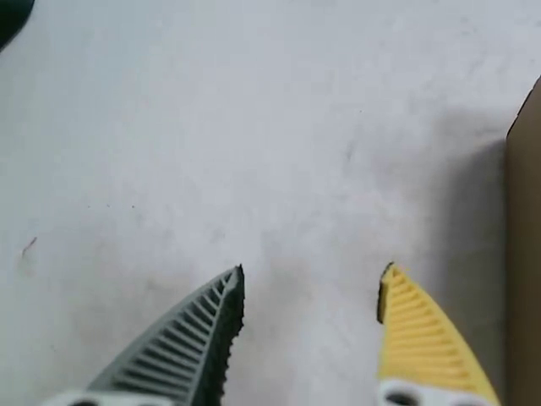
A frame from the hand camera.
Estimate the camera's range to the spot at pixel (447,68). 238 millimeters.
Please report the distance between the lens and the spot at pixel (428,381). 81 millimeters.
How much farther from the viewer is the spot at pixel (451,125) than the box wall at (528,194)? 58 millimeters.
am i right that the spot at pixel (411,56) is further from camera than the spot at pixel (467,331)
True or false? True.
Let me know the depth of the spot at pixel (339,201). 204 millimeters.
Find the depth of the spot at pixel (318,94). 243 millimeters.
